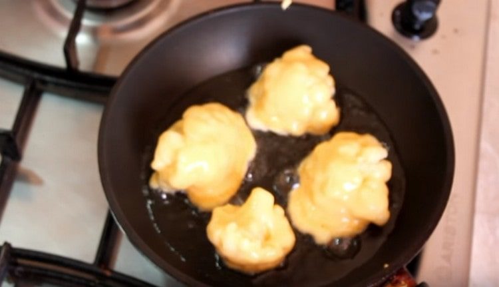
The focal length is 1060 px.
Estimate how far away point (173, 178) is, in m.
0.691
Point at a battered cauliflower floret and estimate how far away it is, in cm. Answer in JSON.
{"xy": [342, 188], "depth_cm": 68.7}
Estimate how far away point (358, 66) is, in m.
0.760
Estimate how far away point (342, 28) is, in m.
0.750
